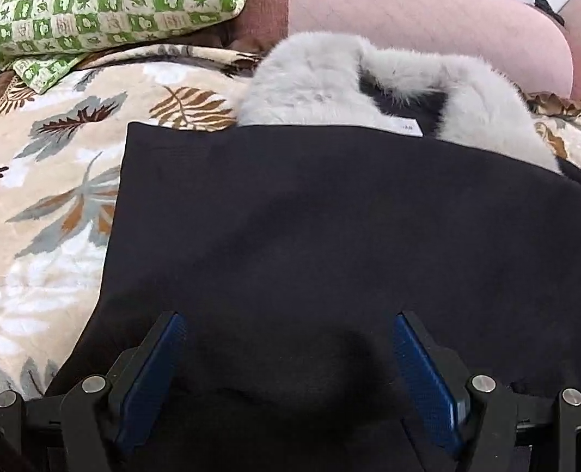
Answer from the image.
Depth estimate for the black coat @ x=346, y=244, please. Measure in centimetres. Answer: Around 17.0cm.
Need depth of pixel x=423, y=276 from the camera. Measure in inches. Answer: Depth: 6.3in.
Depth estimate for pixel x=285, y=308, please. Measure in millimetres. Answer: Roughly 153mm.
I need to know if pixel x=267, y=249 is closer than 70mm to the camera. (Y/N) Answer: N
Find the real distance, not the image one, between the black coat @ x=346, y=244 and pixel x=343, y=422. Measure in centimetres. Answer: That's roughly 8.8cm.
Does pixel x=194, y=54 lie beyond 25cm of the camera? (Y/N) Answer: Y
